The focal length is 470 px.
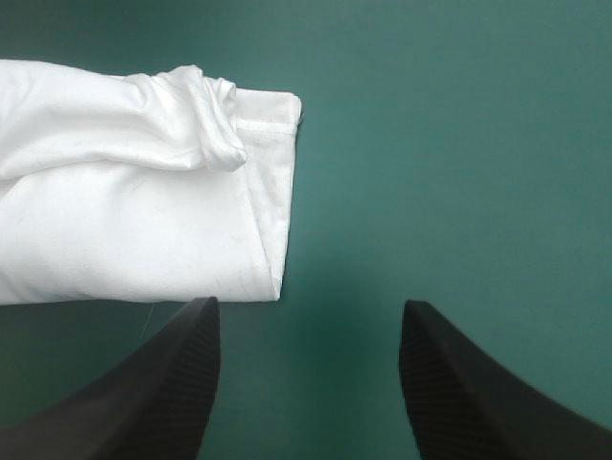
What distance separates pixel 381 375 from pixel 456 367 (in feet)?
0.584

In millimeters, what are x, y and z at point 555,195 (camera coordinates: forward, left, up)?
(263, -138, 19)

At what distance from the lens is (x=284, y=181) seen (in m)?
0.271

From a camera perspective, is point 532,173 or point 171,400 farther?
point 532,173

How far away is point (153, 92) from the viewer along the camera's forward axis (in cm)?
27.4

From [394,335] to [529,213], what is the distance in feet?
0.329

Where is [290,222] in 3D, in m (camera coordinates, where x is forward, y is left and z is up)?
(0.269, 0.009, 0.004)

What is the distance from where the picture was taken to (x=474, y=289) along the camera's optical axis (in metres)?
0.260

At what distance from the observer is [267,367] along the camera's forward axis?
0.261 m

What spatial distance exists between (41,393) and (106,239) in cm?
9.0

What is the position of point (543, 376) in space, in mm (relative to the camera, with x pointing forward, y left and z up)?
(253, -124, -76)

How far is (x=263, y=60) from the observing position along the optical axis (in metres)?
0.280

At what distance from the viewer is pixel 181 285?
0.876ft

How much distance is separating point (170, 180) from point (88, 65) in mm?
89

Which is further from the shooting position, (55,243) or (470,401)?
(55,243)

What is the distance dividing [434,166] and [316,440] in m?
0.161

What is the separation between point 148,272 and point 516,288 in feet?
0.665

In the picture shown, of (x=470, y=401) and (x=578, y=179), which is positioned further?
(x=578, y=179)

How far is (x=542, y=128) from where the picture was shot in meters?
0.268

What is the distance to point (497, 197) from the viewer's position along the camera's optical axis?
265 mm

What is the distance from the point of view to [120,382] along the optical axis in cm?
8.1
